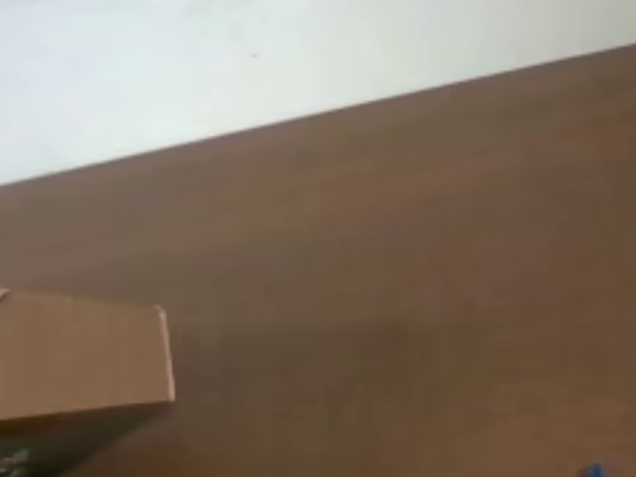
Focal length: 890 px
Who's farther from the camera here, pixel [593, 55] or pixel [566, 260]?

pixel [593, 55]

From this vantage point, how far off is pixel [391, 189]? Measure in metres.

0.512 m

What is the distance between the camera and pixel [20, 94]? Measure in metres.

0.640 m

Along the camera's viewing axis, how much farther is pixel [528, 336] than pixel [517, 456]? Measure in metres.

0.052 m

what is distance of pixel [4, 34] to the camera
Measure in metres.

0.617 m

Estimate, in the real 3D scene, the distance from pixel [4, 34] to pixel [517, 456]. Measure in metres.

0.457 m

